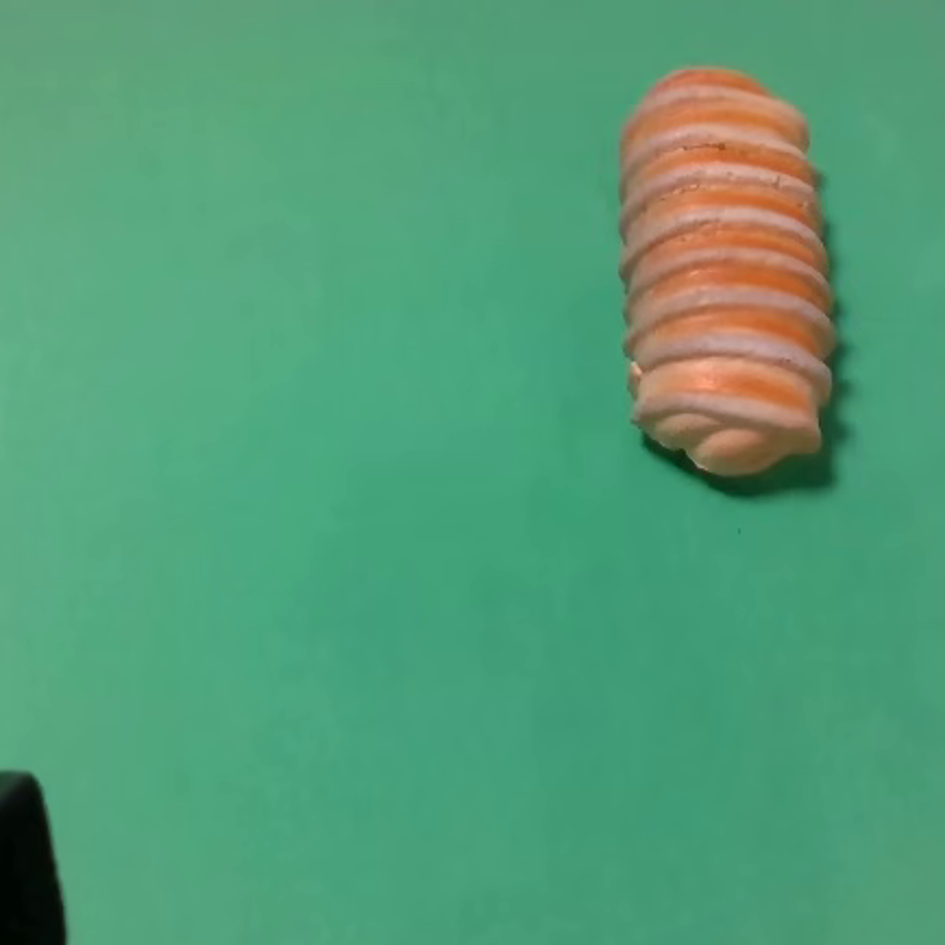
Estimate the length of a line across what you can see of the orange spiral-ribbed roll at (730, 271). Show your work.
Physical span ≈ 6.2 cm
Edges: (624, 277), (826, 266)
Span in the image = sqrt((826 - 624)^2 + (277 - 266)^2) = 202 px
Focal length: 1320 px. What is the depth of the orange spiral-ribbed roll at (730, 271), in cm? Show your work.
Depth = focal length * physical span / span in the image = 1320 * 6.2 / 202 = 40.5 cm
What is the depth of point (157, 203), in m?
0.467
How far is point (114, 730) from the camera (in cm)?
37.0
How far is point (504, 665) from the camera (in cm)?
37.7
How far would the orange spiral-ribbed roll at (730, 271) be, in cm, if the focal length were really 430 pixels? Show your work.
Depth = focal length * physical span / span in the image = 430 * 6.2 / 202 = 13.2 cm
